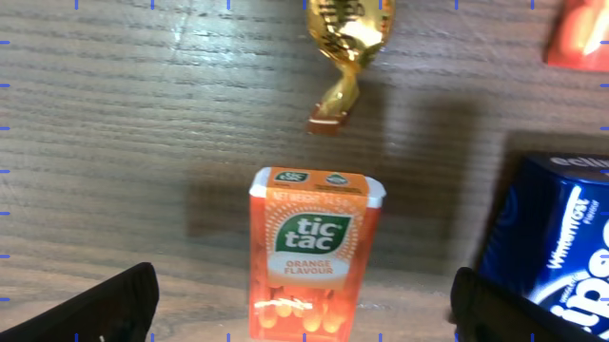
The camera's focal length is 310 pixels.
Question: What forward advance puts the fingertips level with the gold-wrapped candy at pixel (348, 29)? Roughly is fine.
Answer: roughly 0.01 m

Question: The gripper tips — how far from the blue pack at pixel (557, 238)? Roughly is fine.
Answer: roughly 0.07 m

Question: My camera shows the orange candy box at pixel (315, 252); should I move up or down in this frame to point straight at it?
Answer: up

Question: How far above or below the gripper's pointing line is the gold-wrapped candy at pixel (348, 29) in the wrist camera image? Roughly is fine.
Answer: up by 0.07 m

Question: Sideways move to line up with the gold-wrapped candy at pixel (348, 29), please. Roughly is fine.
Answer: right by 0.01 m

